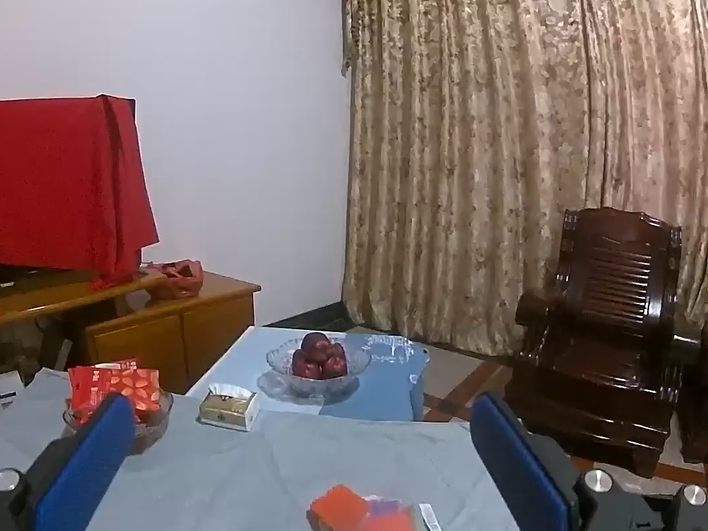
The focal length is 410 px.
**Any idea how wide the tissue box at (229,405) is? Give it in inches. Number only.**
5.0

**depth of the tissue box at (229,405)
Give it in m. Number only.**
0.871

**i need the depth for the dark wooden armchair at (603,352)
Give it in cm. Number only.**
152.6

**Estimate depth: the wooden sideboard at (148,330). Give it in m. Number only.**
1.488

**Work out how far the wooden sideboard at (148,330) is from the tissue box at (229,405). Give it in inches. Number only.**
29.9

